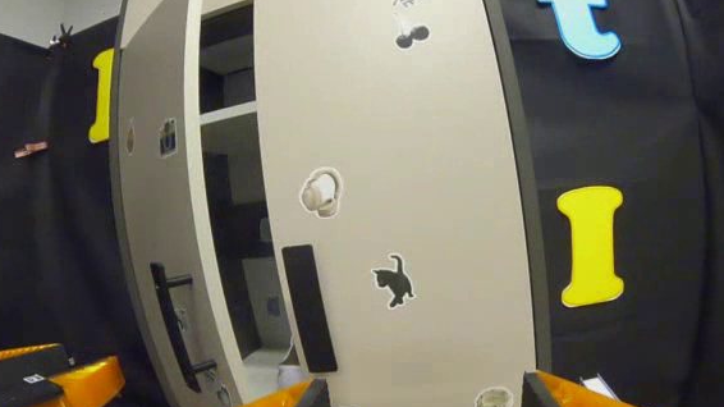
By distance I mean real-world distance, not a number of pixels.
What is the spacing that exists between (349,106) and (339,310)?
244mm

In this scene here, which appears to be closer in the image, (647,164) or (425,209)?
(425,209)

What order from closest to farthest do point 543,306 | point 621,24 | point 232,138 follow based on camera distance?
point 543,306 < point 232,138 < point 621,24

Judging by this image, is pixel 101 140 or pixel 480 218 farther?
pixel 101 140

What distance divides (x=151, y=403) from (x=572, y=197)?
133.2cm

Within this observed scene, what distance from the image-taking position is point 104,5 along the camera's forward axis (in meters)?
1.107

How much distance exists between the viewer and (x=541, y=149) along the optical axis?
0.886m

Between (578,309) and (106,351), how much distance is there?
4.357ft

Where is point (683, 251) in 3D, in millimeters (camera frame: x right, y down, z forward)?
(824, 148, 815)

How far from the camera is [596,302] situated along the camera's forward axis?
87.2cm

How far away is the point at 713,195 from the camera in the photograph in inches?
30.04

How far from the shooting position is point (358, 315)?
42.0cm

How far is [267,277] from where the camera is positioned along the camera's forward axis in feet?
2.602

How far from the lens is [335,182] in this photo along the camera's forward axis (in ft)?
1.383

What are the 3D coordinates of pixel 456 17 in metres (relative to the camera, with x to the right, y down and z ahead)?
(0.097, -0.231, 0.396)

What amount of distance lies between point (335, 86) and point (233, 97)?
44.6 centimetres

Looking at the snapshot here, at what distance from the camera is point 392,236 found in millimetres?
412

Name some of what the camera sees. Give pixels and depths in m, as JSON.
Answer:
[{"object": "dark vertical handle", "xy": [308, 307], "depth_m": 0.417}]
